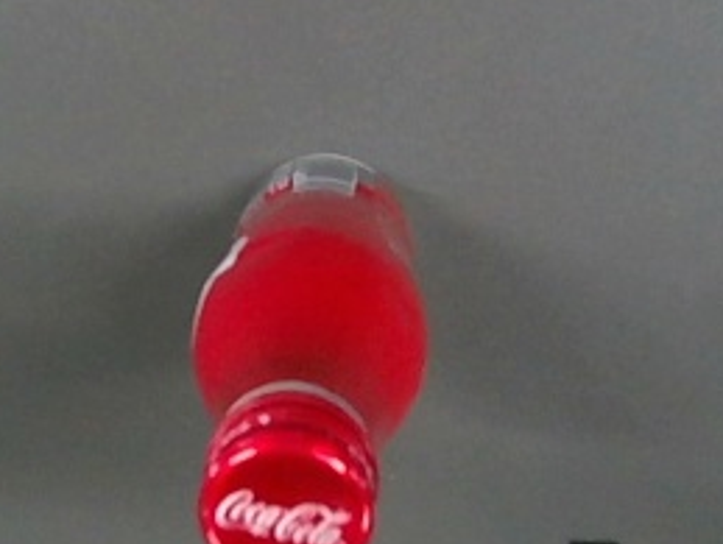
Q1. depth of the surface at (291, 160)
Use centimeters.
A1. 30.7cm

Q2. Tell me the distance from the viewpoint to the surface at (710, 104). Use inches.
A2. 12.0in

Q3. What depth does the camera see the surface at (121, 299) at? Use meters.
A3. 0.318m

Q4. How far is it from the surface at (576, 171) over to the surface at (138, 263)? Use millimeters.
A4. 130mm

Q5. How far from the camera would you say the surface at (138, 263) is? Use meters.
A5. 0.315m

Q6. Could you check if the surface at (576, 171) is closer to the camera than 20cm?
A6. no

